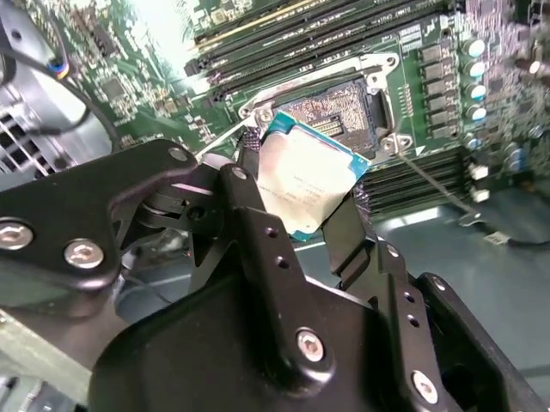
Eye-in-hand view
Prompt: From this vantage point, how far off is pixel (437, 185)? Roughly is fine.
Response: about 25 centimeters

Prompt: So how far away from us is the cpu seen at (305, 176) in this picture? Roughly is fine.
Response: about 14 centimeters

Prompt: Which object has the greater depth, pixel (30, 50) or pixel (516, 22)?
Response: pixel (30, 50)

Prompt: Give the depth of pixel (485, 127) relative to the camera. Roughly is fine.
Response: about 22 centimeters

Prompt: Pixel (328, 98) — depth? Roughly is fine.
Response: about 21 centimeters

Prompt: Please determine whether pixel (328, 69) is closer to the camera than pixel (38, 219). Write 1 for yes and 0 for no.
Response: 0

